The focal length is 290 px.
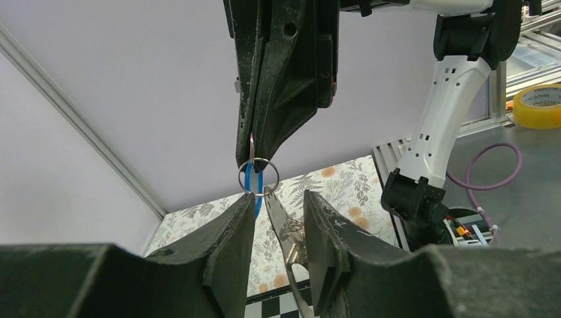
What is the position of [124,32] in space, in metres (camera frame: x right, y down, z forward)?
(-0.366, -0.301, 0.653)

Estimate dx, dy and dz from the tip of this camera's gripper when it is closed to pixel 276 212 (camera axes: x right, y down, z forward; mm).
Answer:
(-1, 10, 12)

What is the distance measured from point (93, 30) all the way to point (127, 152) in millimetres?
342

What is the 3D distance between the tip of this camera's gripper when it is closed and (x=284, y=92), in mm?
68

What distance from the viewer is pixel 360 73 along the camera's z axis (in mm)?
673

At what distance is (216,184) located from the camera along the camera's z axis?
35.63 inches

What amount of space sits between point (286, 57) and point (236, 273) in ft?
0.376

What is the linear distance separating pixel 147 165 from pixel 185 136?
0.584ft

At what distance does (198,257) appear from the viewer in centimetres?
6.3

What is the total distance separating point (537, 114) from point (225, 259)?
2.514 ft

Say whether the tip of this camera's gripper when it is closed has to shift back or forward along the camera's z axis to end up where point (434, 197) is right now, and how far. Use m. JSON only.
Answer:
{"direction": "forward", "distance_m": 0.280}

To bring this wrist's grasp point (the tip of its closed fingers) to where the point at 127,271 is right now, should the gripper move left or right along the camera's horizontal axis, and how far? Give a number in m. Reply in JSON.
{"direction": "left", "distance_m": 0.018}

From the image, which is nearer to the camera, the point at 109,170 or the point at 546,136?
the point at 546,136

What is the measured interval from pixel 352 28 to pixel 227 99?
343 mm

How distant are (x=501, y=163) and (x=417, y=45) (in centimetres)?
30.5

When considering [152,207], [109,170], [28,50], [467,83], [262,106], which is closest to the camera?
[262,106]

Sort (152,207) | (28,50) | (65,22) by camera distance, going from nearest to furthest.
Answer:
(65,22) < (28,50) < (152,207)

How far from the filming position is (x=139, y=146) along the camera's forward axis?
33.09 inches

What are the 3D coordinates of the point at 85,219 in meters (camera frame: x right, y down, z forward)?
(-0.517, 0.151, 0.742)

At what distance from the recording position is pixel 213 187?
0.916m

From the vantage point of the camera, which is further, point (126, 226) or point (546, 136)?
point (126, 226)

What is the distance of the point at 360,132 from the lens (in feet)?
2.514

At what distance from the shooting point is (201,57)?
677 mm

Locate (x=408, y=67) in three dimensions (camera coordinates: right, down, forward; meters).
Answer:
(0.295, -0.219, 0.658)

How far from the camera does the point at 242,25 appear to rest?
0.163m

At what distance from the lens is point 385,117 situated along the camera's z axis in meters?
0.736

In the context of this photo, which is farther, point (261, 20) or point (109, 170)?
point (109, 170)
